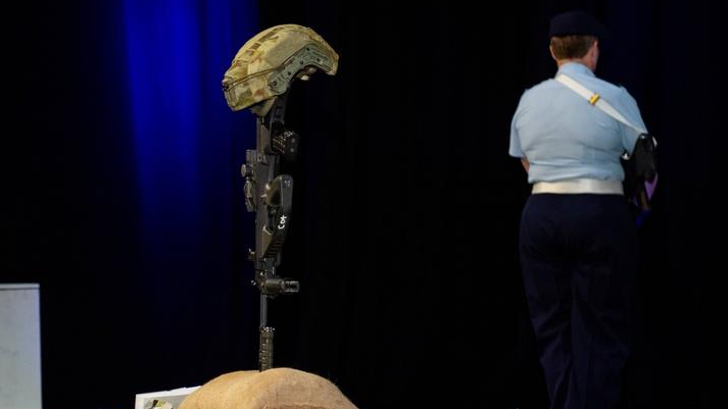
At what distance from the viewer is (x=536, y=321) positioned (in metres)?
9.14

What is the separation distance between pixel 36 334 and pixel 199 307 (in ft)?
3.36

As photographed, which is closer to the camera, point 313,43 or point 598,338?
point 313,43

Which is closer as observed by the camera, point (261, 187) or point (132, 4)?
point (261, 187)

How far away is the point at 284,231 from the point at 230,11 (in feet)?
17.9

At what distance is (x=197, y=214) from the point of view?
13016mm

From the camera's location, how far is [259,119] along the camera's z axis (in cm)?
743

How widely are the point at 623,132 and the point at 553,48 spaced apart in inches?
14.9

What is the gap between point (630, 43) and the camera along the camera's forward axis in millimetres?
11021

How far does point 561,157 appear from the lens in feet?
29.2

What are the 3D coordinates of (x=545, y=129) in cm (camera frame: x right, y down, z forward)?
(51, -21, 891)

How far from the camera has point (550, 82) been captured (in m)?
9.03

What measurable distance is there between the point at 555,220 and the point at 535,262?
0.27 metres

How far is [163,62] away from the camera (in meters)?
13.2

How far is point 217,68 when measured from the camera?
42.5 ft

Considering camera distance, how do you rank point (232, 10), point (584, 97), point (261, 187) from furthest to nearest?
point (232, 10)
point (584, 97)
point (261, 187)

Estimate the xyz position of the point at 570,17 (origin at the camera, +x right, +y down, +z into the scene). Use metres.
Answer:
(0.58, -0.52, 8.95)

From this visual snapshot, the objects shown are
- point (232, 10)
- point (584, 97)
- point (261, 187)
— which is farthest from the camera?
point (232, 10)

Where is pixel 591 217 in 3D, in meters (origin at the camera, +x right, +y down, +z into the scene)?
(0.63, 0.04, 8.79)

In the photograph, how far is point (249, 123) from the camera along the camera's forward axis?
1283 centimetres

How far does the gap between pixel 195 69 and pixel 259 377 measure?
6.57 m

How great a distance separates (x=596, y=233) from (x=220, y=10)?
4.43m
